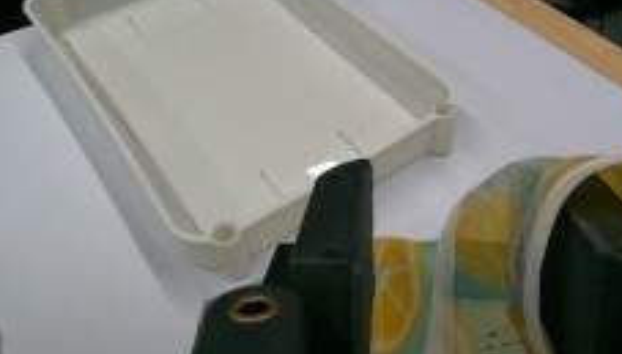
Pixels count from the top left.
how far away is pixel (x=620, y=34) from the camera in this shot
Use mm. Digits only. 1566
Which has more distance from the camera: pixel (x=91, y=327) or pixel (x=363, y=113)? pixel (x=363, y=113)
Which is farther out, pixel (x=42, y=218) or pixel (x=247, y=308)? pixel (x=42, y=218)
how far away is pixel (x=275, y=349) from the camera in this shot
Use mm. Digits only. 62
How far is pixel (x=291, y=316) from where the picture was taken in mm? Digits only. 67
